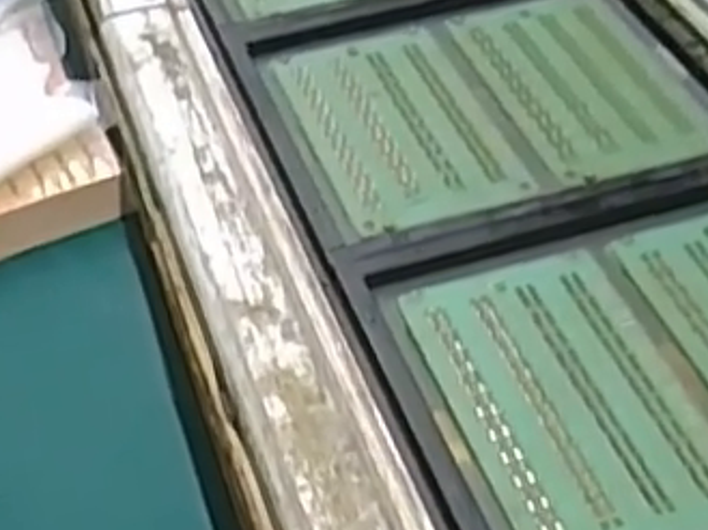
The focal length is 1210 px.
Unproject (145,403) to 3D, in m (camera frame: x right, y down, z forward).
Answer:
(-0.098, 0.065, 0.565)

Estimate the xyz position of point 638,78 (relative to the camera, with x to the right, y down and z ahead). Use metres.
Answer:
(0.137, -0.090, 0.597)

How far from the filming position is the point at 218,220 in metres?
0.52

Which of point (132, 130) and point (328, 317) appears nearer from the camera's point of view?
point (328, 317)

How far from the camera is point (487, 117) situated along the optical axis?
58.1 cm

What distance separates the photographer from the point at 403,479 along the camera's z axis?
426 mm

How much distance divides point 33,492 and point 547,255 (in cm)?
25.4

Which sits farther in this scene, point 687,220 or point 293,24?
point 293,24

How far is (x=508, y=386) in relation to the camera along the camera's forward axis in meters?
0.46

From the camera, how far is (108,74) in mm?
606

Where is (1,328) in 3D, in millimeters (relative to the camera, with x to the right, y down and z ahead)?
(-171, 31, 576)

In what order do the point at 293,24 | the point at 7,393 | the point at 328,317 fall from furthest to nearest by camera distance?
the point at 293,24, the point at 7,393, the point at 328,317

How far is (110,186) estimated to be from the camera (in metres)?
0.60

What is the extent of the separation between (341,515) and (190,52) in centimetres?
29.0

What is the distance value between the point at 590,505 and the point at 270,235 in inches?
6.87

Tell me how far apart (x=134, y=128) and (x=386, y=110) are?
0.12m

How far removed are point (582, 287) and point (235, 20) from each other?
23.9 centimetres

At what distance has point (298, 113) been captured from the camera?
590 mm

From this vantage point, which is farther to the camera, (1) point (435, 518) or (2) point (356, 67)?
(2) point (356, 67)

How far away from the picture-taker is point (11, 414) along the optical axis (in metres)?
0.56

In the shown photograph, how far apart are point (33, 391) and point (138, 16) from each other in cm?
20.4

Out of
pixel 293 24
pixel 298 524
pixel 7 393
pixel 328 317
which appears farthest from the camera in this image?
pixel 293 24

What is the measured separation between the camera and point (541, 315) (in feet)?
1.61
